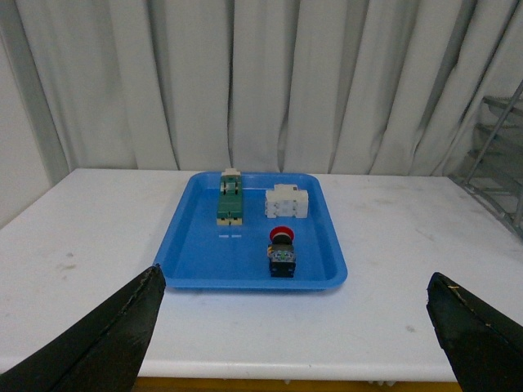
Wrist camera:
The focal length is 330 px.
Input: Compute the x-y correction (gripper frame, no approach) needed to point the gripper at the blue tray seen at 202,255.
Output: 99mm to the left and 254mm down
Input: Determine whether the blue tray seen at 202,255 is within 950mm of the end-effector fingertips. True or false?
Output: True
